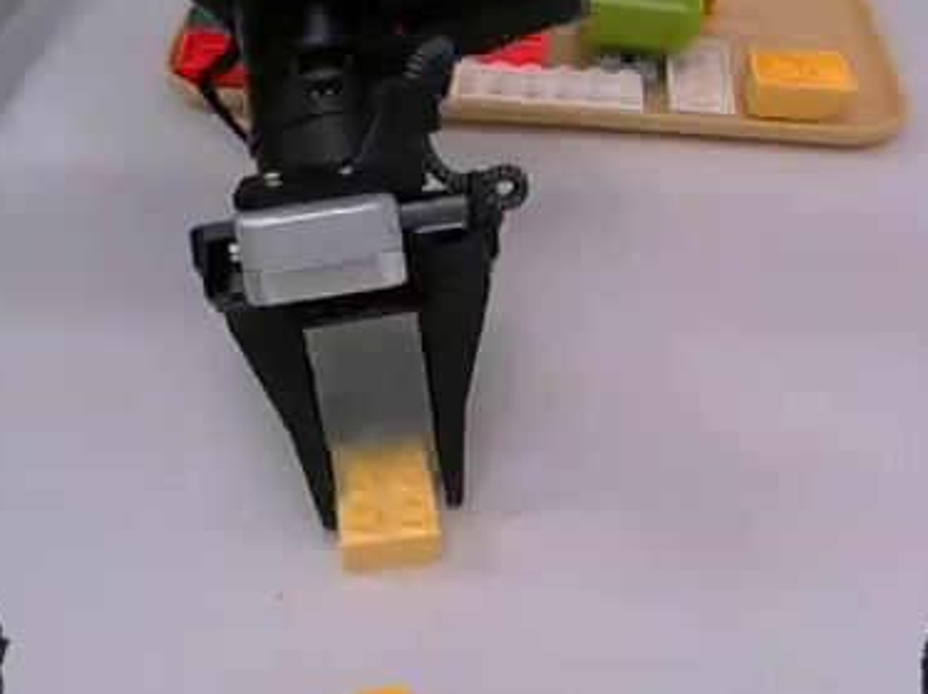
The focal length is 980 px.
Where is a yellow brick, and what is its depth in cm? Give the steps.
Pixel: (800, 85)
Edges: (743, 85), (854, 85)
Apparent span = 854 − 743 = 111 px
True span ≈ 5.3 cm
Distance from the camera = focal length × true span / apparent span = 980 × 5.3 / 111 = 46.8 cm
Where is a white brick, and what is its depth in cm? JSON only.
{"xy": [549, 90], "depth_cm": 48.5}
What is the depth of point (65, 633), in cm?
30.4
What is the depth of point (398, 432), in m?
0.358
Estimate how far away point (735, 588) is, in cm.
31.9
